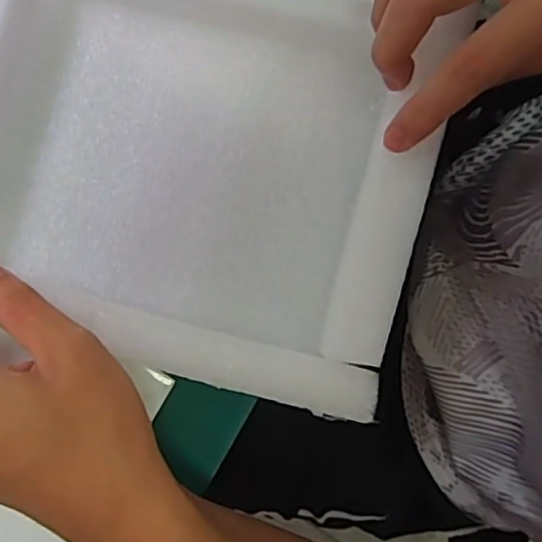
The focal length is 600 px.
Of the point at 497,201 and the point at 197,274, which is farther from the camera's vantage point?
the point at 497,201

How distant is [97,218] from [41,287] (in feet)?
0.138

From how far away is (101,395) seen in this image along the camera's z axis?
22.1 cm

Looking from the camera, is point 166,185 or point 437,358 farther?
point 437,358

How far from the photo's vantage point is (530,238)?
31.5cm

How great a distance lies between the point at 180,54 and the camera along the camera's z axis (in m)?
0.290

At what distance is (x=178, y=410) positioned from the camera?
308 mm

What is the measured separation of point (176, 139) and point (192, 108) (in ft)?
0.059

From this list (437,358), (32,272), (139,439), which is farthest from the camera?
(437,358)

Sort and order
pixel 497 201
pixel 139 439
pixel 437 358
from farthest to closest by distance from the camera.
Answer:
pixel 437 358 > pixel 497 201 > pixel 139 439

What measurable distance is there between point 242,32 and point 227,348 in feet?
0.512

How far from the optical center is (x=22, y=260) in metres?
0.272

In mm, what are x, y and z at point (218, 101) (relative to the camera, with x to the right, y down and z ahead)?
(-28, -86, 294)

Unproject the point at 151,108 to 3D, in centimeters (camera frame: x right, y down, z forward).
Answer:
(-6.0, -8.1, 28.8)

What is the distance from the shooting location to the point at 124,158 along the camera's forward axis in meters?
0.284

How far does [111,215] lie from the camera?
0.924ft

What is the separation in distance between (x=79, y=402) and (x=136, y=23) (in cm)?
18.7

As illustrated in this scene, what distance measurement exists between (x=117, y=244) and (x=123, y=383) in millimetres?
78

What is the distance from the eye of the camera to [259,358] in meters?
0.264

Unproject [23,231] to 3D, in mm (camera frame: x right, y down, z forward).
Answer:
(-119, -19, 273)

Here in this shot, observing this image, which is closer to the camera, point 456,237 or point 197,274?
point 197,274

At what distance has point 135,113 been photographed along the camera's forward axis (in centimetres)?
28.6

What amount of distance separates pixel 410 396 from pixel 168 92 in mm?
270
